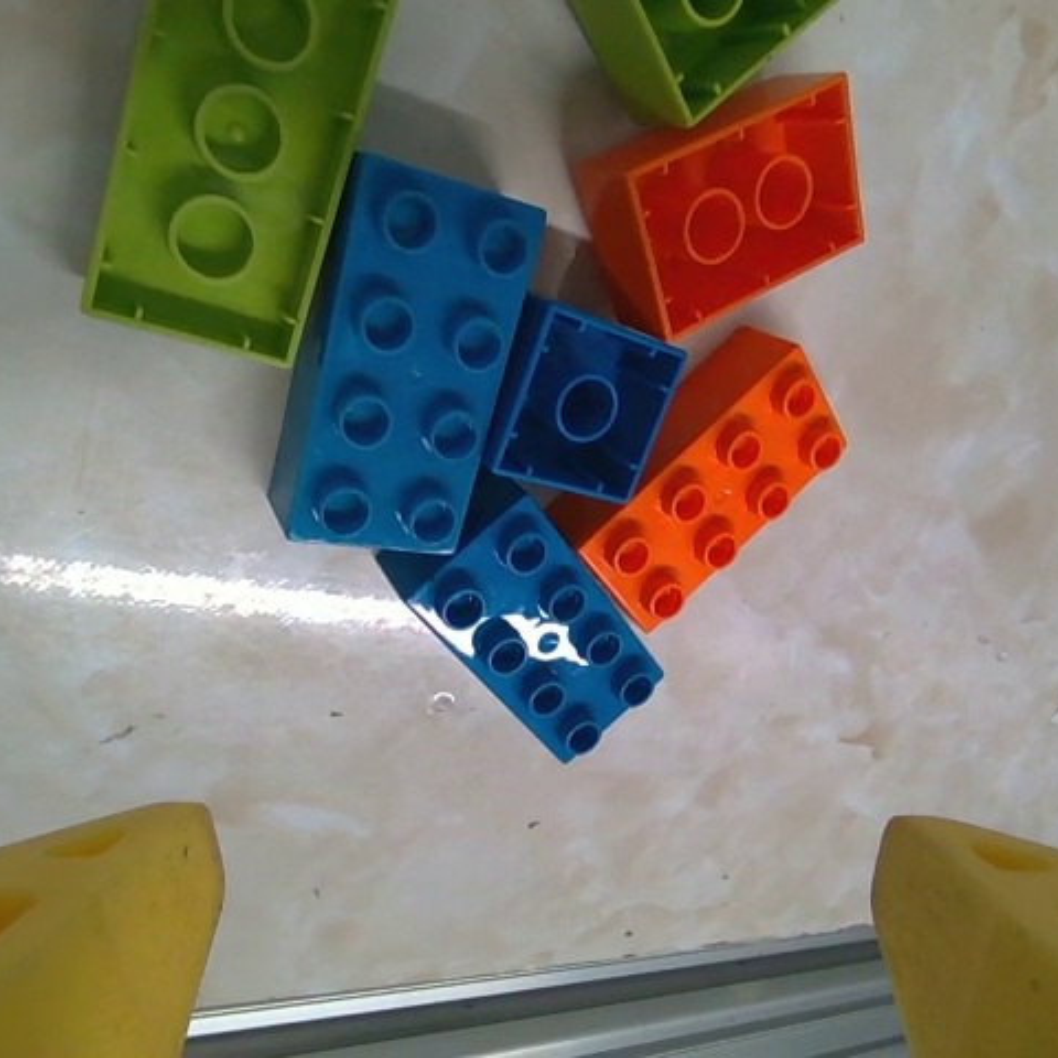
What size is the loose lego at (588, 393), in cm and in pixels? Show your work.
True size ~ 3.1 cm
Edges: (561, 490), (609, 322)
Size in pixels = sqrt((609 - 561)**2 + (490 - 322)**2) = 175 px
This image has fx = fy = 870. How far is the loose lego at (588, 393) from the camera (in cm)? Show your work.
Depth = focal length * true size / size in pixels = 870 * 3.1 / 175 = 15.4 cm
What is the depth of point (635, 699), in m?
0.198
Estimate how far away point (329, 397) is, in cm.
14.0
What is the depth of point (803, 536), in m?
0.232
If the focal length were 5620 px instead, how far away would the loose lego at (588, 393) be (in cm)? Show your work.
Depth = focal length * true size / size in pixels = 5620 * 3.1 / 175 = 99.6 cm
